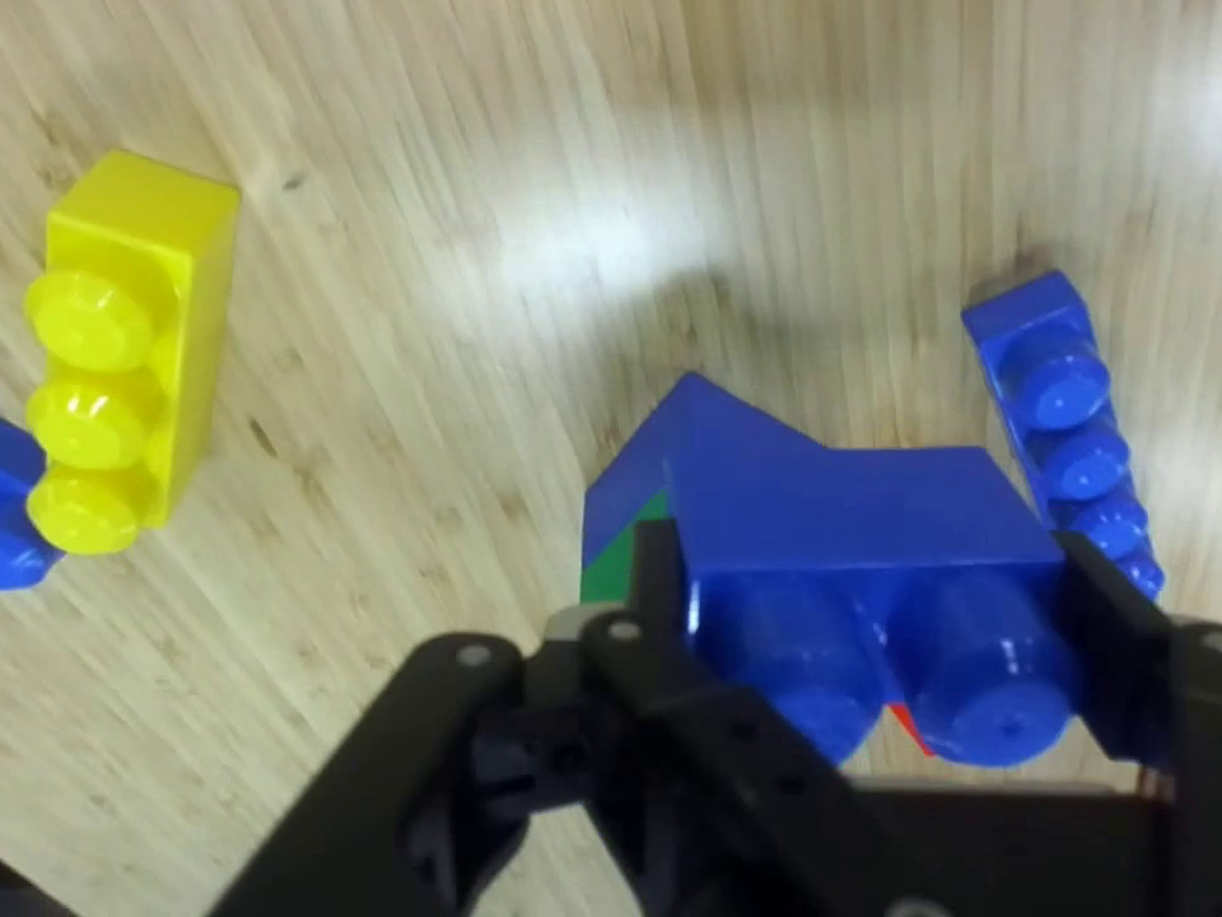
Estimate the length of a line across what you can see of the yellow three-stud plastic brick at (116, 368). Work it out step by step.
Real size ≈ 10.5 cm
Endpoints: (89, 553), (147, 160)
Apparent size = sqrt((147 - 89)^2 + (553 - 160)^2) = 397 px
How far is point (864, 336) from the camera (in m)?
0.292
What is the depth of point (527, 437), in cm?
31.2
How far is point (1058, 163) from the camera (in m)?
0.258
